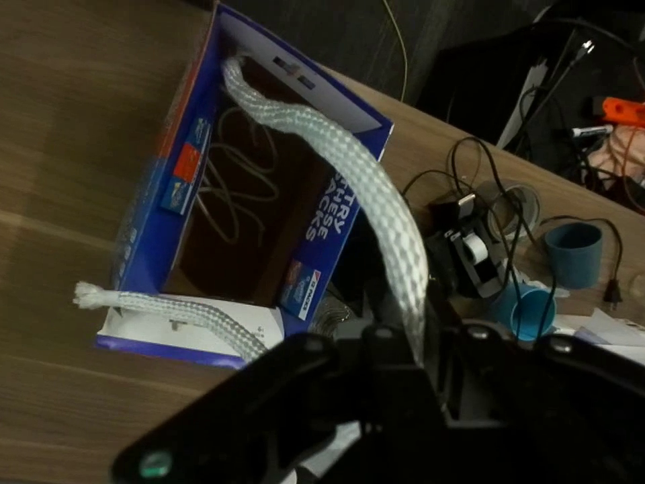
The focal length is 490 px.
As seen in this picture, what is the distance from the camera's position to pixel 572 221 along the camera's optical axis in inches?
30.58

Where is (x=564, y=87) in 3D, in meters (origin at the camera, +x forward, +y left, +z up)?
(0.961, -0.467, 0.299)

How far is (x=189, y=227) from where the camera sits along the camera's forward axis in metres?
0.592

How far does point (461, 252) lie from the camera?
2.219 feet

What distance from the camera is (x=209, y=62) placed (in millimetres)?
369

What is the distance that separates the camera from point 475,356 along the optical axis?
0.118 m

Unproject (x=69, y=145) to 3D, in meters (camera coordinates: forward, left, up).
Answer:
(0.539, 0.279, 0.106)

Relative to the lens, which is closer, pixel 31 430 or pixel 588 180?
pixel 31 430

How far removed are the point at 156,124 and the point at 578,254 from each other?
61.0 centimetres

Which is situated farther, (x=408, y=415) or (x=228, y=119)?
(x=228, y=119)

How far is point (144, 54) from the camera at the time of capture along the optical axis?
1.781ft

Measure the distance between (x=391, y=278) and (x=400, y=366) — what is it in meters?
0.052

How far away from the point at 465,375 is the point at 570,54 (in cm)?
101.5

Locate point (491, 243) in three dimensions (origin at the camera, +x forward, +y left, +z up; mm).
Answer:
(694, -236, -1)

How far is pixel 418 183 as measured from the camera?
68.4cm

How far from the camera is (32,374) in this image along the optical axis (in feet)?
1.906

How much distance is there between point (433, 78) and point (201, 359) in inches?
46.78

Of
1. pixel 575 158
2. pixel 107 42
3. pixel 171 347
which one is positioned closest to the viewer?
pixel 171 347

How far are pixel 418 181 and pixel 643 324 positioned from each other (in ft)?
1.711

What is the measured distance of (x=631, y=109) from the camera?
3.246ft

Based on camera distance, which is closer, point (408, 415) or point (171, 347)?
point (408, 415)

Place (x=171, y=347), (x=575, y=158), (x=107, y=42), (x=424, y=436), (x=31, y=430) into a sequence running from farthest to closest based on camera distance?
(x=575, y=158) > (x=31, y=430) > (x=107, y=42) > (x=171, y=347) > (x=424, y=436)

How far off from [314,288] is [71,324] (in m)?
0.334
